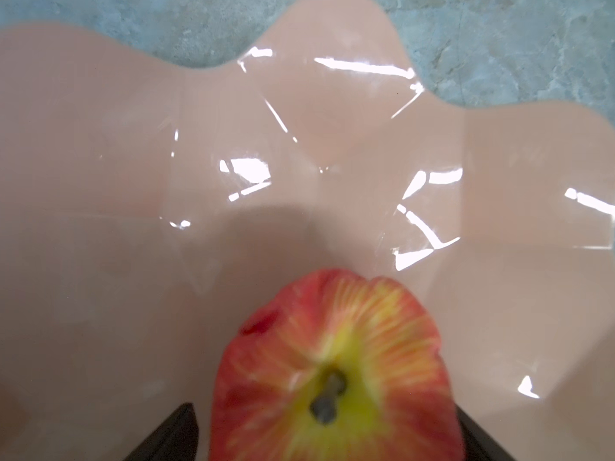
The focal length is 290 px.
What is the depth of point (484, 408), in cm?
11.9
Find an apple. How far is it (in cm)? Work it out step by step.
Pixel: (333, 411)
Endpoints: (215, 384), (449, 384)
Span in pixels = 449 - 215 = 234 px
Physical span ≈ 5.2 cm
Depth = focal length × physical span / span in pixels = 290 × 5.2 / 234 = 6.4 cm
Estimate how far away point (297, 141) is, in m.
0.116
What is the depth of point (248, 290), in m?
0.123
